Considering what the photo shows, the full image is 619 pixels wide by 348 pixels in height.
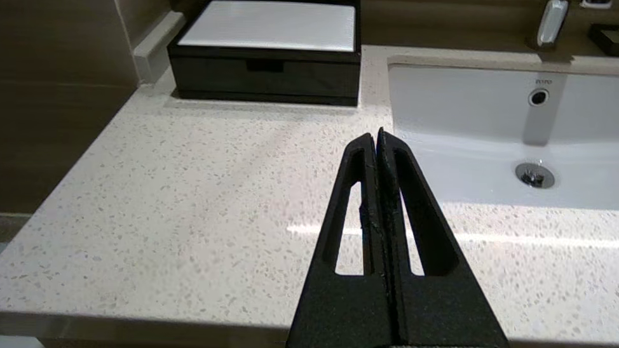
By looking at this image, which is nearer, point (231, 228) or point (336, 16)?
point (231, 228)

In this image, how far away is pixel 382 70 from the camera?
56.5 centimetres

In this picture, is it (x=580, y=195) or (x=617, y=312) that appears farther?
(x=580, y=195)

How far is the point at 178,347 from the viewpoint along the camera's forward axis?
0.33 metres

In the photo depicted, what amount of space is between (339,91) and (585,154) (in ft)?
1.44

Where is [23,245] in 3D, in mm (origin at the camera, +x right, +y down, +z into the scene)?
(-227, 57, 347)

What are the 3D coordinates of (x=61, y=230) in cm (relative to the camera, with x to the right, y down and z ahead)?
(-20.4, 4.7, 35.7)

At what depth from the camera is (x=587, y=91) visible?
1.936ft

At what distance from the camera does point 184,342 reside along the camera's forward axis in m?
0.32

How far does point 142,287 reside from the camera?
0.31 m

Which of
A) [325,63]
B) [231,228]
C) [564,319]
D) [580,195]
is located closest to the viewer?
[564,319]

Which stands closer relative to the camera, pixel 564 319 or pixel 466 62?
pixel 564 319

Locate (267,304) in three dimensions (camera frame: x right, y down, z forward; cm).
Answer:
(-2.9, 9.3, 29.9)

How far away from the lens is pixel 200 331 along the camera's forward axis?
0.30 metres

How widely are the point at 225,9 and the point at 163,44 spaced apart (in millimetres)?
92

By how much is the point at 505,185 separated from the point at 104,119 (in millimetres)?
576

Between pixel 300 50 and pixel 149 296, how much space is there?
0.29 meters

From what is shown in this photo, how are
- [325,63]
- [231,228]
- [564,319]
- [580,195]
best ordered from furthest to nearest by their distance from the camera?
[580,195]
[325,63]
[231,228]
[564,319]

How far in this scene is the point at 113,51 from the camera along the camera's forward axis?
504 millimetres

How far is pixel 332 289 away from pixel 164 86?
1.643ft

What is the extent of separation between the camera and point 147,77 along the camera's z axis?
1.724 feet

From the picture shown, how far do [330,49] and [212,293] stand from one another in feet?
0.94

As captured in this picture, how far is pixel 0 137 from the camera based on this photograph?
0.62 meters
